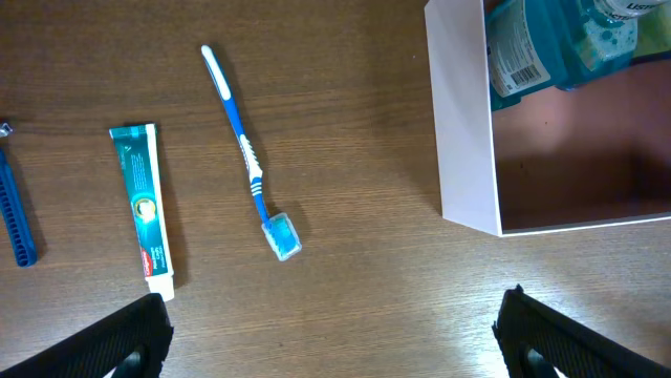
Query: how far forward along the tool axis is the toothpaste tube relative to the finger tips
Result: Still 7.7 in.
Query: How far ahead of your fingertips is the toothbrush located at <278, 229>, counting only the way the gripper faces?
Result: 6.9 in from the fingertips.
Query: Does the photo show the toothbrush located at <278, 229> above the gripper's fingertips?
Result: Yes.
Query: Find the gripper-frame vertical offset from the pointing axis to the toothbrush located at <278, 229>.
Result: Move 3.4 in down.
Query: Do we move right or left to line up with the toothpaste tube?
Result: Left, as far as I can tell.
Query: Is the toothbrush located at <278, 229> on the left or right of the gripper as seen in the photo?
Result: Going by the photo, left.
